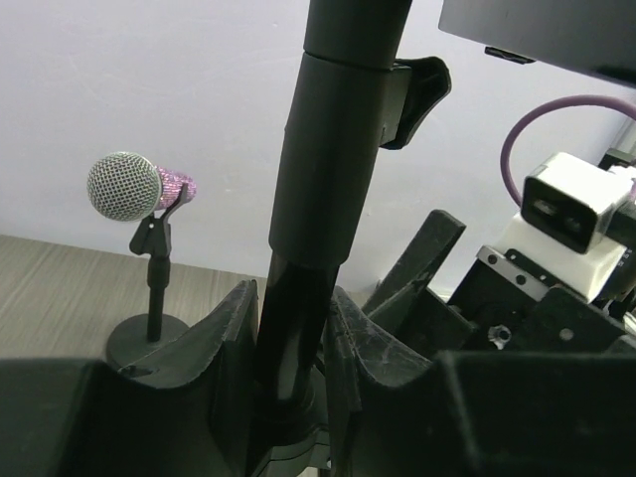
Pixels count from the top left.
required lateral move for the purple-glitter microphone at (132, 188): Left.
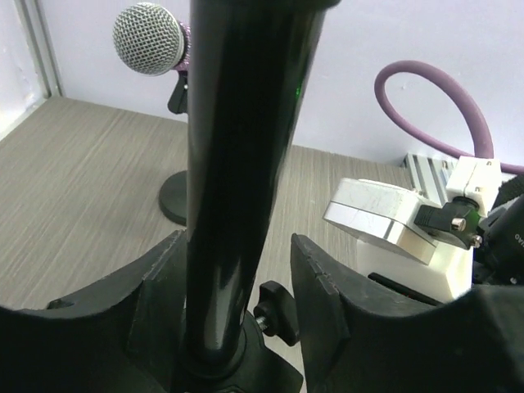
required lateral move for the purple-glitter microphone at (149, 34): Left.
